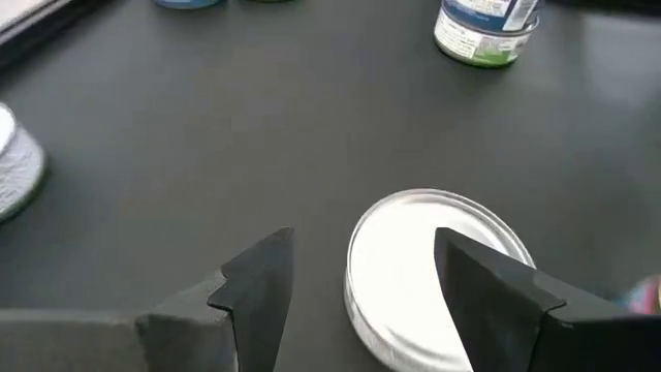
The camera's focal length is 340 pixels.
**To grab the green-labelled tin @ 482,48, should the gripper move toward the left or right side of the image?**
Right

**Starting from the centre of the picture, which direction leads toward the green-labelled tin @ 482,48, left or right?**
Right

